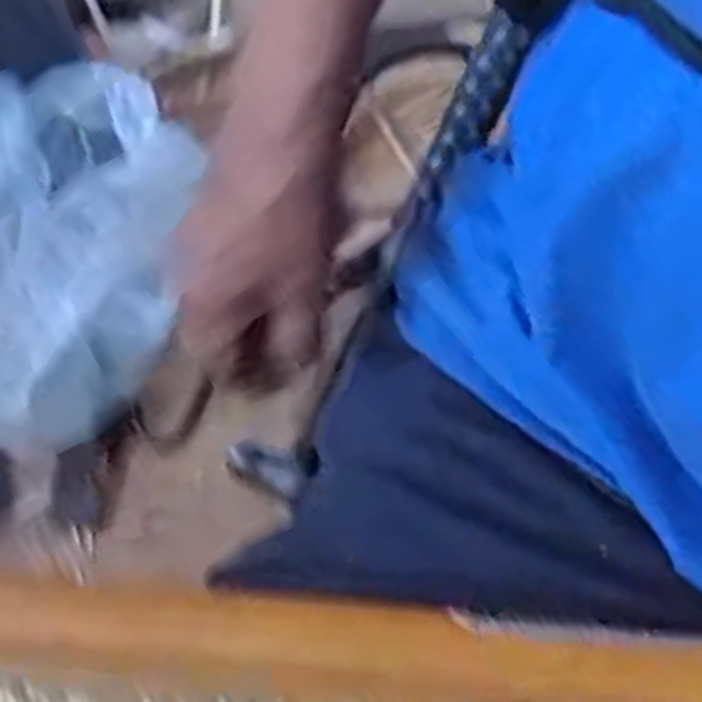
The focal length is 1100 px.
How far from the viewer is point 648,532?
37.5cm

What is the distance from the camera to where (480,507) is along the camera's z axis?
15.44 inches

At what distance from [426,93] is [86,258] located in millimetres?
239

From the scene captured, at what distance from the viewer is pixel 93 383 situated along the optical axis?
19.06 inches

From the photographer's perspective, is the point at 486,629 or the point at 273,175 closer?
the point at 486,629

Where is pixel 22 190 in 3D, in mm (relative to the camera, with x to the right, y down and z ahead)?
(-159, -78, 531)

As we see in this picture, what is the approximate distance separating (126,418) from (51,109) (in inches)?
6.39

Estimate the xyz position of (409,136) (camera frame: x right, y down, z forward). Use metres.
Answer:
(0.032, -0.121, 0.629)

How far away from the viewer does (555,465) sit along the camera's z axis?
391mm

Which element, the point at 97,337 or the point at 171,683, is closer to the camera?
the point at 171,683

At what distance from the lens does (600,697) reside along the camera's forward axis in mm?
353

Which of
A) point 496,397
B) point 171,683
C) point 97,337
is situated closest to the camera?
point 171,683

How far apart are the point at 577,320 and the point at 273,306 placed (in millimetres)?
142

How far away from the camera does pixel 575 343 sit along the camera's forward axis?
35.4 cm

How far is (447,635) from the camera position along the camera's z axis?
0.365 metres

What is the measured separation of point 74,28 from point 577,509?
445mm

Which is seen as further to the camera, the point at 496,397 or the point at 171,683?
the point at 496,397

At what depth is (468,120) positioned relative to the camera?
0.557m

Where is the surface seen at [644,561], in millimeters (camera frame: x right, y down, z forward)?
(99, 71, 372)

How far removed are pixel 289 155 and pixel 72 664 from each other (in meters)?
0.195

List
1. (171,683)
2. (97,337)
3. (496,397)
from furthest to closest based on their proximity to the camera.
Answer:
(97,337)
(496,397)
(171,683)

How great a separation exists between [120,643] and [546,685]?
0.142 m

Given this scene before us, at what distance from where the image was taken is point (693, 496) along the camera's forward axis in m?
0.349
